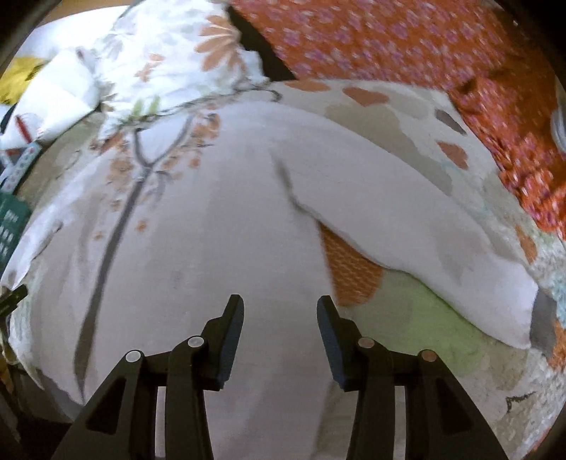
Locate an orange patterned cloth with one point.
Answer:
(407, 46)

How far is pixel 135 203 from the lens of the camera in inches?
8.86

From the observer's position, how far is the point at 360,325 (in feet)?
0.46

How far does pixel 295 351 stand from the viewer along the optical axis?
0.13m

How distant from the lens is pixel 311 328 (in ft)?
0.46

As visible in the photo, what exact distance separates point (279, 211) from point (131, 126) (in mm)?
463

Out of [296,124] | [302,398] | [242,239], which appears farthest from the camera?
[296,124]

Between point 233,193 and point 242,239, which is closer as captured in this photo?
point 242,239

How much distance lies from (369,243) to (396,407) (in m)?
0.13

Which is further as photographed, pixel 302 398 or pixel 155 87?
pixel 155 87

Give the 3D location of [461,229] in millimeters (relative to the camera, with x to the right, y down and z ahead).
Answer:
(192, -14, 170)

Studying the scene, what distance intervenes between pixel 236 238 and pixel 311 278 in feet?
0.23

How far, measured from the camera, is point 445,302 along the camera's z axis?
136mm

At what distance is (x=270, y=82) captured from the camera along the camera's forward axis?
365mm

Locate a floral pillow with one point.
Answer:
(159,52)

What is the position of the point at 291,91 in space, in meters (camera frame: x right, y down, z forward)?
(0.021, -0.273, 0.327)

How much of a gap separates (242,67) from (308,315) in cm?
46.9

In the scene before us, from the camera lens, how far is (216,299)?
154 mm

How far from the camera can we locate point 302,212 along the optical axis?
0.604ft
